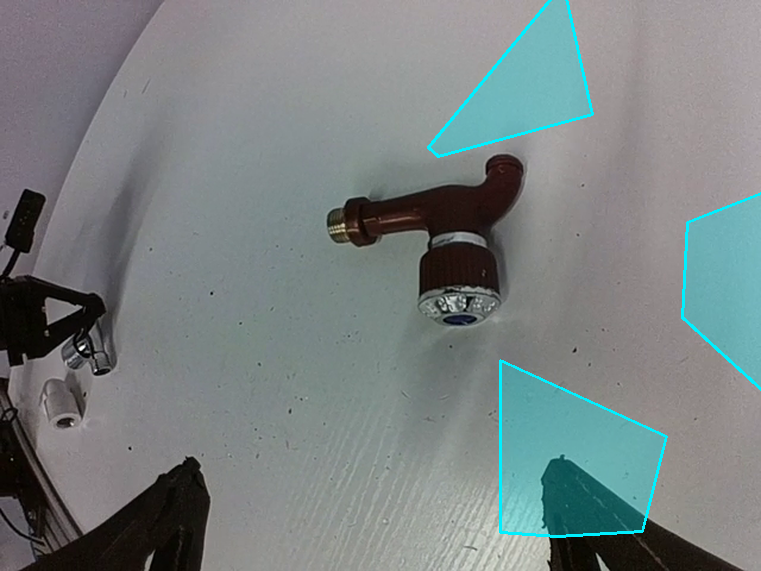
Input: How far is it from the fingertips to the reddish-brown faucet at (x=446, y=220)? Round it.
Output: 13 centimeters
